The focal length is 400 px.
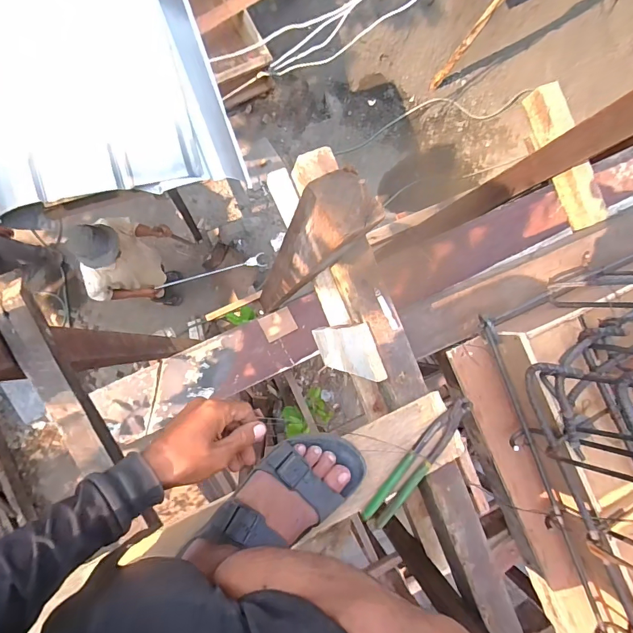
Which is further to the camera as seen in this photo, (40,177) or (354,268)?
(40,177)

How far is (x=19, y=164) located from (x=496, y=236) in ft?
6.135

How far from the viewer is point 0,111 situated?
1.434 metres

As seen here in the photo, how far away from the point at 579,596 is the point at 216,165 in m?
1.694

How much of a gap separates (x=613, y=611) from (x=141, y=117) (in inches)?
76.69

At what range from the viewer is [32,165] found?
1.438 meters

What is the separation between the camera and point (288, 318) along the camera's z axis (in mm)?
1513

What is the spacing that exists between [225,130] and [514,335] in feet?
5.448

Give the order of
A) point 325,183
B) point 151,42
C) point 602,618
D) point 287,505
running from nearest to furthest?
1. point 325,183
2. point 287,505
3. point 602,618
4. point 151,42

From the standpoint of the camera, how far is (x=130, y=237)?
2358mm

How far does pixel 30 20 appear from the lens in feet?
4.900

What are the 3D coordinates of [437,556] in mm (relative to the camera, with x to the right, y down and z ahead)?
(229, 453, 750)

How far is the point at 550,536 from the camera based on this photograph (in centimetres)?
68.3

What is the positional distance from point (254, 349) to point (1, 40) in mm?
1472

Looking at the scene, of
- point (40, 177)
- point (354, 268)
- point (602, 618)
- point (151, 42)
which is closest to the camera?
point (354, 268)

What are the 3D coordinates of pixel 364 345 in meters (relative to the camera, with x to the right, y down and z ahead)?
(0.070, 0.042, 0.582)

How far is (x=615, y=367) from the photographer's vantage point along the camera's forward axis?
0.583m

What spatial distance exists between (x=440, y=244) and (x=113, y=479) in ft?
4.721

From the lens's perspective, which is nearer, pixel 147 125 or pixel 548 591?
pixel 548 591

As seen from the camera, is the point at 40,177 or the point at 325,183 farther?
the point at 40,177

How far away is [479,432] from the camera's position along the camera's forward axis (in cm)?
71.4

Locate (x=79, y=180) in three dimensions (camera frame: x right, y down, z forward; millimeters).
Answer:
(-886, -506, 1483)

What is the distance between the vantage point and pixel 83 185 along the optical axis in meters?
1.495
